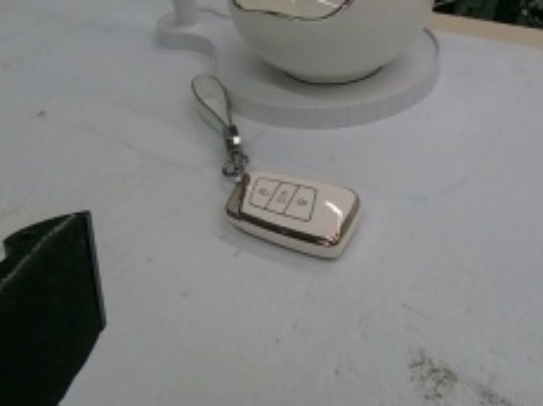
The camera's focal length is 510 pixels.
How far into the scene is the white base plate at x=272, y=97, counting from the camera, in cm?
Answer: ~33.5cm
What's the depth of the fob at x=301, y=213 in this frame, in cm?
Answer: ~24.4cm
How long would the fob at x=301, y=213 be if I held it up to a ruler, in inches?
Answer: ~2.6in
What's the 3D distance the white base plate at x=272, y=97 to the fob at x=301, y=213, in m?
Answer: ~0.119m
